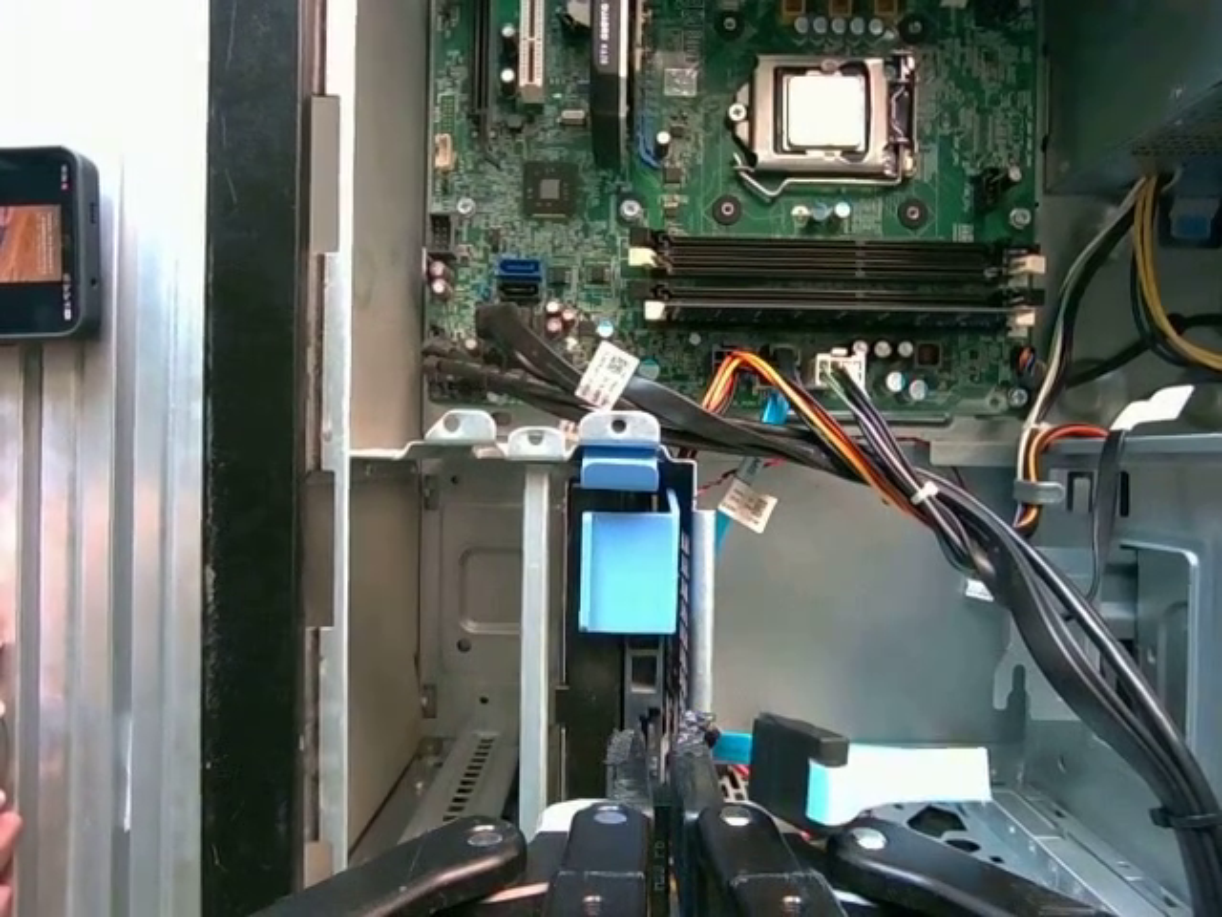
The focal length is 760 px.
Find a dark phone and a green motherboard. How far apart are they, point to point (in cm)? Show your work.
Dark phone: pixel (48, 182), depth: about 30.7 cm
Green motherboard: pixel (524, 186), depth: about 29.9 cm
Offset across the image: about 19.6 cm
Depth offset = 30.7 - 29.9 = 0.8 cm
Total distance = sqrt(offset across the image^2 + depth offset^2) = sqrt(19.6^2 + 0.8^2) = 19.6 cm
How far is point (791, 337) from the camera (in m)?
0.296
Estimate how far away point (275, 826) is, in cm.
14.7
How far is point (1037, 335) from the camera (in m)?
0.306
